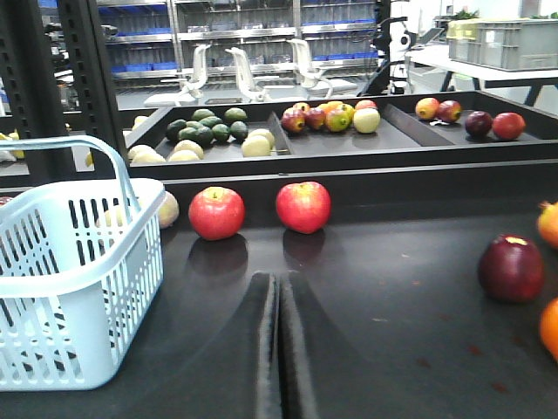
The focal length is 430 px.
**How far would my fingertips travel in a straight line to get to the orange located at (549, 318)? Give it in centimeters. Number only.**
44.5

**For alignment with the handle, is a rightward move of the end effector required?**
no

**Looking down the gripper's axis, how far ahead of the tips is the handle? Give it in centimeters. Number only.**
36.0

